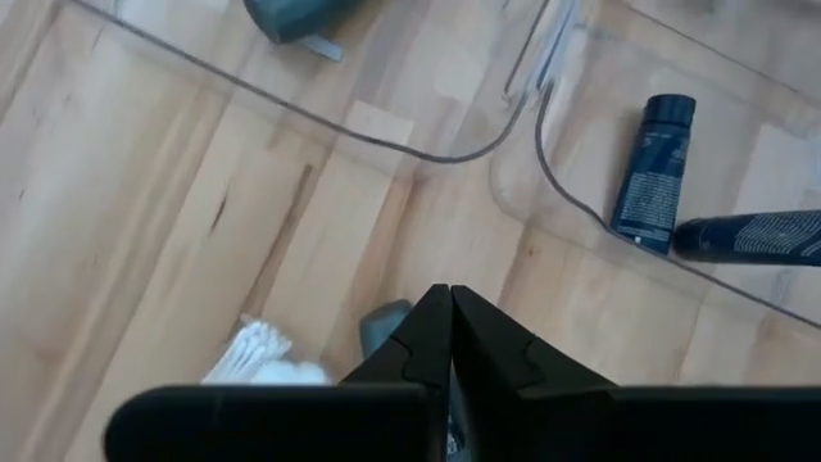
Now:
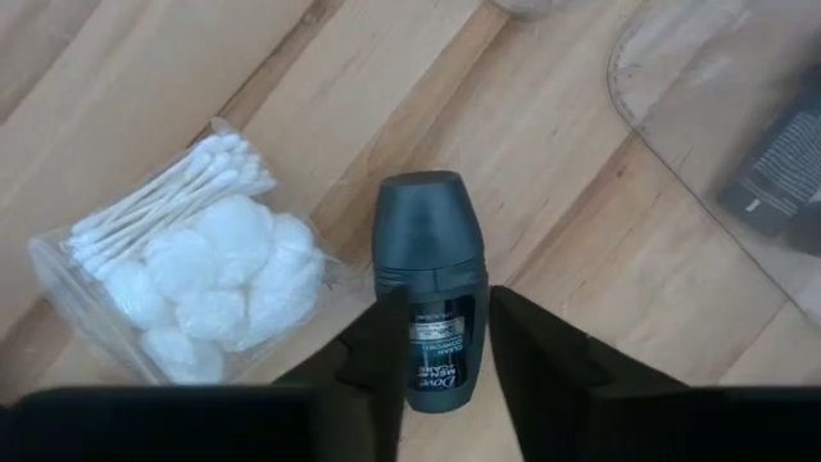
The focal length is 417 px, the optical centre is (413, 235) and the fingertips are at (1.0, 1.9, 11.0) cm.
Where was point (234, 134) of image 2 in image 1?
[256, 321]
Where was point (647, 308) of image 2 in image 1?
[592, 343]
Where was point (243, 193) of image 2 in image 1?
[272, 358]
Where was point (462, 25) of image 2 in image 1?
[384, 198]
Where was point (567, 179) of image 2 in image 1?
[493, 271]
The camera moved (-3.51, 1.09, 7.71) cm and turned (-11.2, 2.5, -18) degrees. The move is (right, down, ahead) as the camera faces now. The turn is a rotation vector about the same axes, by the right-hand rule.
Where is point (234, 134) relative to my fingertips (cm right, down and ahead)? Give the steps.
Same point in image 1: (256, 321)
Lens distortion: small
Without the rotation = (256, 321) rotated by (11.2, -2.5, 18) degrees = (230, 185)
Parallax in y = 185 - 134 = 51 px
Pixels from centre = 185 - 235 = -50 px
Depth = (focal length * move down - pixels from centre * move ahead) / parallax = (417 * 1.09 - (-50) * 7.71) / 51 = (454.53 - (-385.5)) / 51 = 840.03 / 51 = 16.5 cm
Right of the camera = (x - centre x) * depth / focal length = (234 - 413) * 16.5 / 417 = -7.1 cm
Down from the camera = (y - centre y) * depth / focal length = (134 - 235) * 16.5 / 417 = -4.0 cm
From the fingertips = (right, down, depth) - fingertips = (-7.1, -4.0, 16.5) - (1.0, 1.9, 11.0) = (-8.1, -5.9, 5.5) cm
Between the fingers? no
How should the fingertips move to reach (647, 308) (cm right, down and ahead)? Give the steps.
Same point in image 1: (592, 343)
Lens distortion: small
Without the rotation = (592, 343) rotated by (11.2, -2.5, 18) degrees = (537, 303)
Parallax in x = 537 - 647 = -110 px
Pixels from centre = 537 - 413 = 124 px
Depth = (focal length * move right - pixels from centre * move ahead) / parallax = (417 * (-3.51) - 124 * 7.71) / (-110) = (-1463.67 - 956.04) / (-110) = -2419.71 / (-110) = 22.0 cm
Right of the camera = (x - centre x) * depth / focal length = (647 - 413) * 22.0 / 417 = 12.3 cm
Down from the camera = (y - centre y) * depth / focal length = (308 - 235) * 22.0 / 417 = 3.9 cm
From the fingertips = (right, down, depth) - fingertips = (12.3, 3.9, 22.0) - (1.0, 1.9, 11.0) = (11.3, 2.0, 11.0) cm
Between the fingers? no
